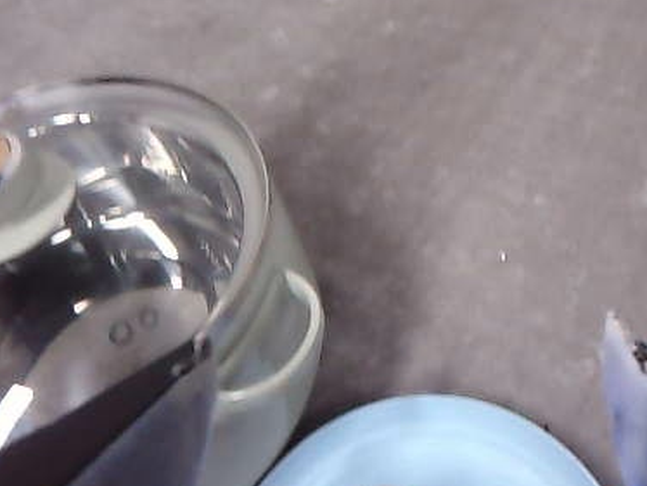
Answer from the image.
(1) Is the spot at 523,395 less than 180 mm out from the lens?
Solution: no
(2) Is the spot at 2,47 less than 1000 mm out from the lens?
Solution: yes
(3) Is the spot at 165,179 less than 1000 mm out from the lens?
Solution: yes
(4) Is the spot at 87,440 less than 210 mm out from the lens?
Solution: yes
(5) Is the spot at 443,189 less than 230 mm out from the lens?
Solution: no
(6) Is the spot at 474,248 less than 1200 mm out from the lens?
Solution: yes
